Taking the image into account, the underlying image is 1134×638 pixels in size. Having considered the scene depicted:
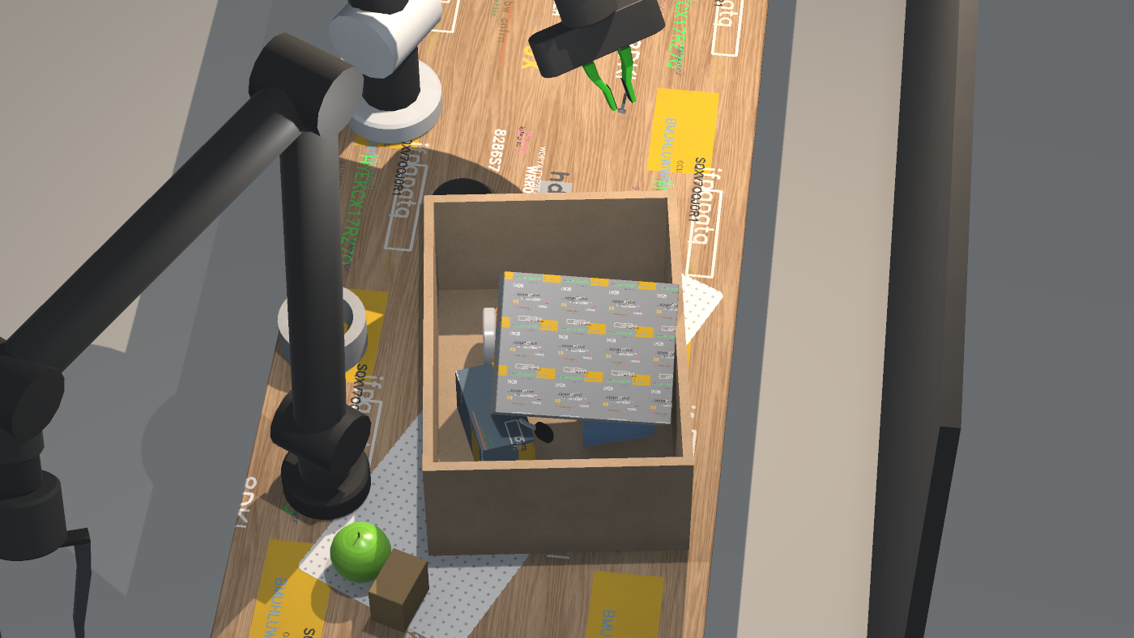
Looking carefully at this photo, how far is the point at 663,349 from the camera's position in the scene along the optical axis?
334.6 centimetres

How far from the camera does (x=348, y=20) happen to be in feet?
11.841

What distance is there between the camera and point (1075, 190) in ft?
15.016

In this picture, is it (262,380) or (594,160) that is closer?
(594,160)

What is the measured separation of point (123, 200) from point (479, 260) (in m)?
1.176

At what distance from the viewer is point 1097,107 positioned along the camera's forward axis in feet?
15.372

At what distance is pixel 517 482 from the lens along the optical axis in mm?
3250

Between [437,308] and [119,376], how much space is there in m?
0.965

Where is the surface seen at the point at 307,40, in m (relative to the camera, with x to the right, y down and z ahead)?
(-0.425, -0.456, 4.779)

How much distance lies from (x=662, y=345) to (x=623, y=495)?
0.189 meters

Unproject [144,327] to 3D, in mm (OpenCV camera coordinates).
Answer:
(-638, 13, 4412)

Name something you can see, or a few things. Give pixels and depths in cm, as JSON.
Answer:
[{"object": "key", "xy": [540, 430], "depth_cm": 338.4}]

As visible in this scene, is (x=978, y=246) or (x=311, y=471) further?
(x=978, y=246)

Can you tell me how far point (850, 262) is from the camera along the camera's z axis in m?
4.488

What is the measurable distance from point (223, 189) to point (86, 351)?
1.564 metres

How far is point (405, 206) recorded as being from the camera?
3.685 m

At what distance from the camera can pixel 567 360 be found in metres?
3.332

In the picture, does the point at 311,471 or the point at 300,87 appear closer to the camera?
the point at 300,87
